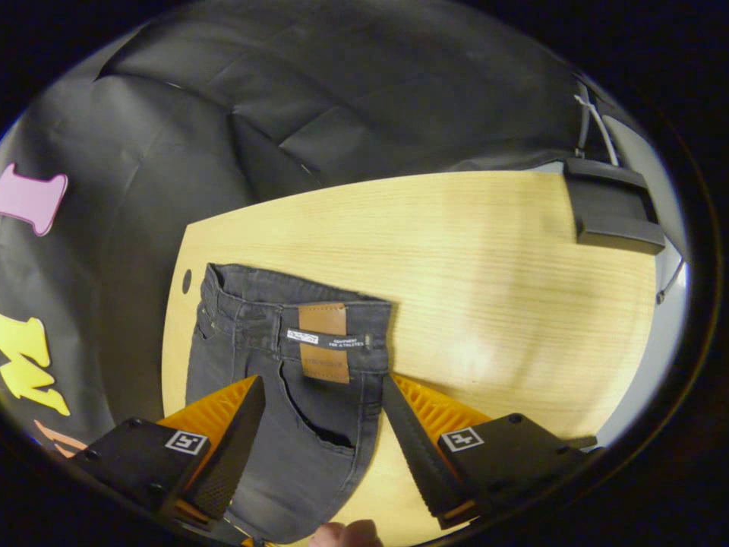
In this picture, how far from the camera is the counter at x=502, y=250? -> 13.9 centimetres
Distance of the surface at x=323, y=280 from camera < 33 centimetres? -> Yes
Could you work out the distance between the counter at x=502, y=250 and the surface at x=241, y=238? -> 30.6 centimetres
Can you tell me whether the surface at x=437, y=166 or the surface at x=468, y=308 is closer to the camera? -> The surface at x=468, y=308
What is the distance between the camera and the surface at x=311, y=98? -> 50.9 centimetres
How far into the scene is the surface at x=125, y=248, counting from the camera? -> 35.8 centimetres
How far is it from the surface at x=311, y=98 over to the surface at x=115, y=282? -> 76.9 centimetres
